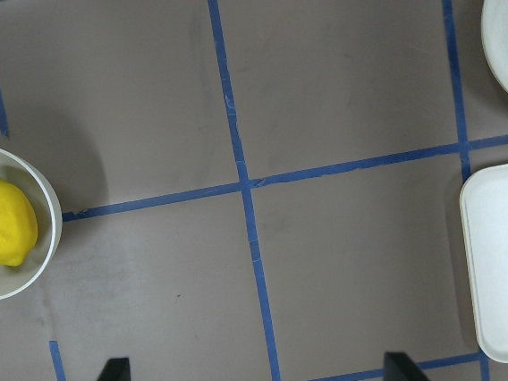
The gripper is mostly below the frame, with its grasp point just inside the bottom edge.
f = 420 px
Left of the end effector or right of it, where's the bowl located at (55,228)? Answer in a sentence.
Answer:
The answer is left.
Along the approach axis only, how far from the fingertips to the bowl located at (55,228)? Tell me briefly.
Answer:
23.3 centimeters.
